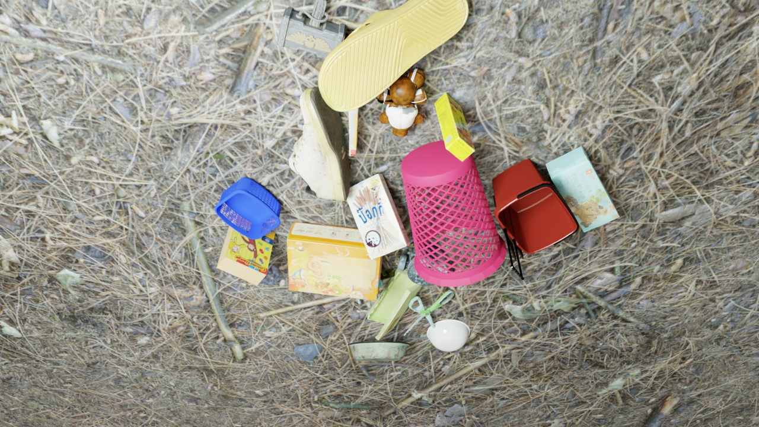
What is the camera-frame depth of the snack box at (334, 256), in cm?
115.8
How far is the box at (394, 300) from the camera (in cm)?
128.4
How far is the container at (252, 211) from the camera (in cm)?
108.1
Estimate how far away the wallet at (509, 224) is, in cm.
109.4
